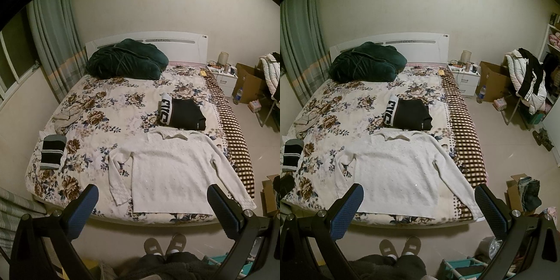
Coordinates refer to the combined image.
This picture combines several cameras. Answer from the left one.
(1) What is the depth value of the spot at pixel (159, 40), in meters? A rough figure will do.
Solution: 1.39 meters
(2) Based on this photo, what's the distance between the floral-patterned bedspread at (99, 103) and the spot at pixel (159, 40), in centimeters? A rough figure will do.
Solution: 120 centimeters
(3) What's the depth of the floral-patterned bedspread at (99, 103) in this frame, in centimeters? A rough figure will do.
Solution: 112 centimeters
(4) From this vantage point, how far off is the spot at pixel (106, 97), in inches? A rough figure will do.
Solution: 45 inches
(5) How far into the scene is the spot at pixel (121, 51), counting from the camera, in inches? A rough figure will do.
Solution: 48 inches
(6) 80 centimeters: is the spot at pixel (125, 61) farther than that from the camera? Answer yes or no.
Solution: yes
